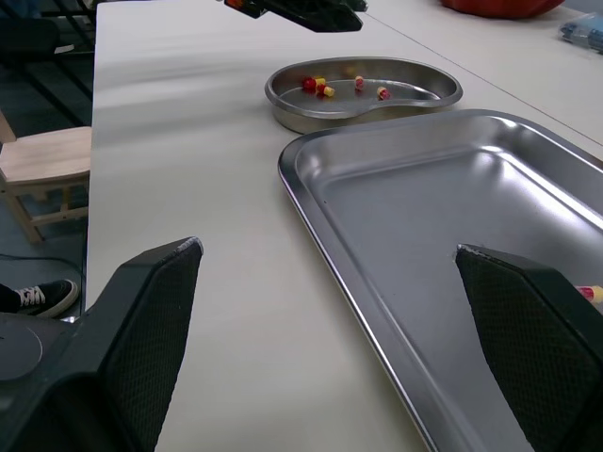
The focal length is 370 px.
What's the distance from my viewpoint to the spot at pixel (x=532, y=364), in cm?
6.9
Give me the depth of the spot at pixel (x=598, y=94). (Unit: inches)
15.1
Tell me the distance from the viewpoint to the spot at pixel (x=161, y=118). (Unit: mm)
314
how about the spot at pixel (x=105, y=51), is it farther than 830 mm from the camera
Nope.
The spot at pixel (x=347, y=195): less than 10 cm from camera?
Nope.
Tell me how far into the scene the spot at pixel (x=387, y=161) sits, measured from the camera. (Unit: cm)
26.7
